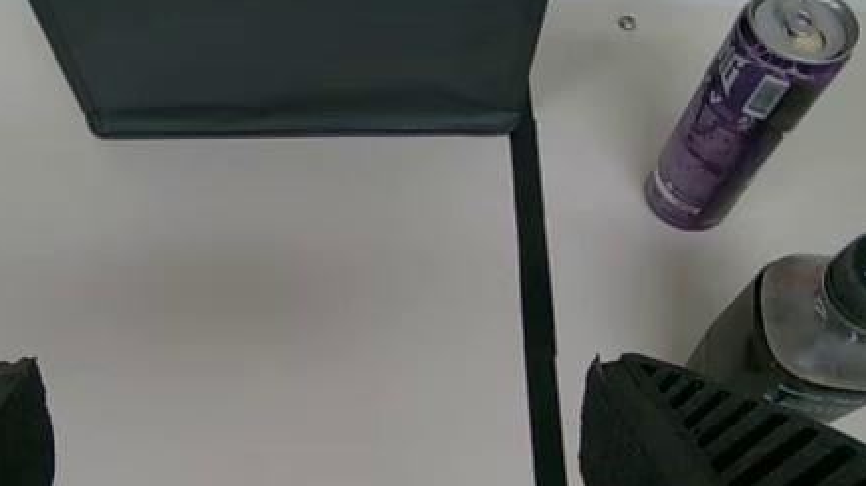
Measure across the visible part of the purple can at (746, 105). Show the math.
Physical span: about 5.2 cm
Endpoints: (706, 73), (783, 135)
Apparent span = sqrt((783 - 706)^2 + (135 - 73)^2) = 99 px
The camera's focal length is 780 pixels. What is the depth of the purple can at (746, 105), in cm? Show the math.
Distance from the camera = focal length * physical span / apparent span = 780 * 5.2 / 99 = 41.0 cm
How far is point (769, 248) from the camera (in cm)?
50.5
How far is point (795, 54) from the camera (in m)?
0.377
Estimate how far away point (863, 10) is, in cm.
59.7
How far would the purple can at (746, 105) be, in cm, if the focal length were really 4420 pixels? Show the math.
Distance from the camera = focal length * physical span / apparent span = 4420 * 5.2 / 99 = 232.2 cm
